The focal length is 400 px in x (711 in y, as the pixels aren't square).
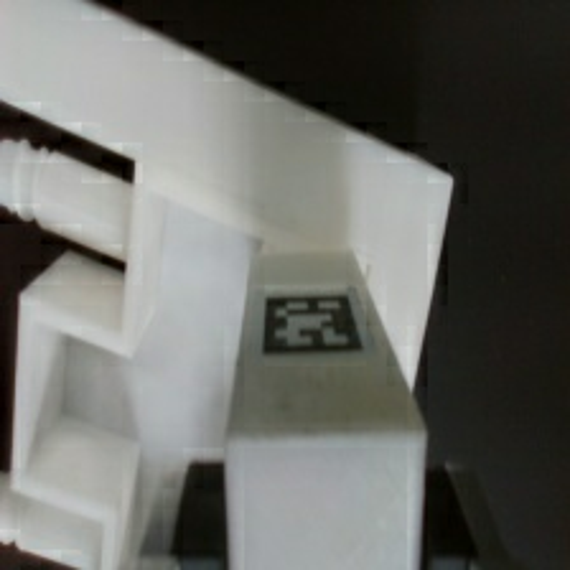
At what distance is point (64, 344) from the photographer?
0.169 m

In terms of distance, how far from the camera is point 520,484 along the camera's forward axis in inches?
7.29

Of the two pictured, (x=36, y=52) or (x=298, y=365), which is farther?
(x=36, y=52)

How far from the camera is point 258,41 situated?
0.153 m

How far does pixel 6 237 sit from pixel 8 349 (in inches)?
1.07

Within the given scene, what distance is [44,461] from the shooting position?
0.515 ft

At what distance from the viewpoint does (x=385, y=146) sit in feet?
0.412

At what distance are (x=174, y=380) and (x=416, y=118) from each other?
0.117 metres

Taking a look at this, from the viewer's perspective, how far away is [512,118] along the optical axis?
160 millimetres

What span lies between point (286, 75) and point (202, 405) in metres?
0.087

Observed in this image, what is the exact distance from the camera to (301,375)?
6.9 cm

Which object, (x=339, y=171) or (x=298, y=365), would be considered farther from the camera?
(x=339, y=171)

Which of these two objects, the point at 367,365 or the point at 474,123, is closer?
the point at 367,365

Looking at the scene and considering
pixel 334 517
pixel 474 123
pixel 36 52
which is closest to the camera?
pixel 334 517

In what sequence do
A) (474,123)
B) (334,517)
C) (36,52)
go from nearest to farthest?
(334,517) → (36,52) → (474,123)

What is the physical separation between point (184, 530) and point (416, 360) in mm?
88

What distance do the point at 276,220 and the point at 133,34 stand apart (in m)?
0.053

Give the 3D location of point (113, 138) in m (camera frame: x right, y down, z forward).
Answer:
(-0.055, -0.025, 0.126)

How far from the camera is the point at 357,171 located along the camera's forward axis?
0.415 feet

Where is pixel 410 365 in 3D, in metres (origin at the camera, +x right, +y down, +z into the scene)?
(0.041, 0.016, 0.135)

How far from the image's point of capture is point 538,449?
18.3cm

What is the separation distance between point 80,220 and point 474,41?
15.1 cm

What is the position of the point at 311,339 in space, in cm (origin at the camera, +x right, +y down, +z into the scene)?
(0.4, 0.6, 7.7)
